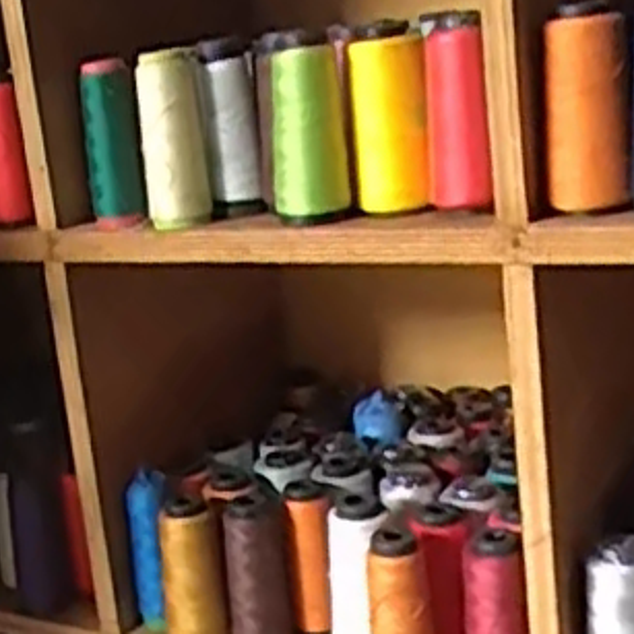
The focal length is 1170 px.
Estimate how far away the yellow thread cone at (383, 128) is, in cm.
71.8
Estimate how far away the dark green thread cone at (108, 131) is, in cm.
79.5
